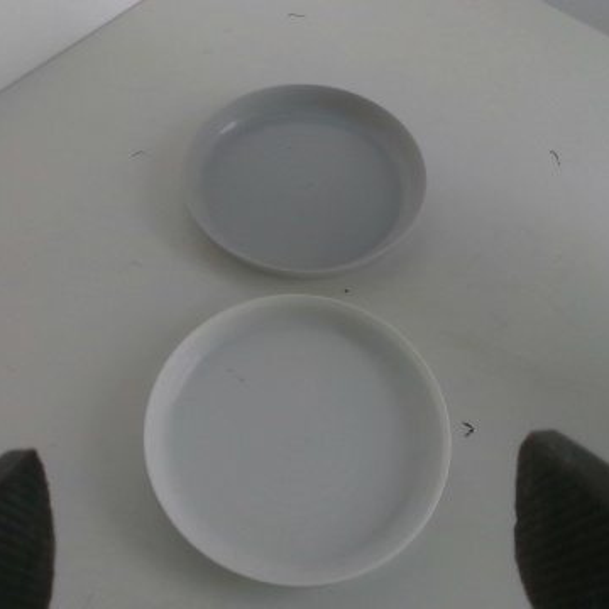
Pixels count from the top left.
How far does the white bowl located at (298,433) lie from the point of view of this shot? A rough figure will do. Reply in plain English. Estimated at 491 millimeters.
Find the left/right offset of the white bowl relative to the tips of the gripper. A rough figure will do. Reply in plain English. Should be 19 millimeters right.
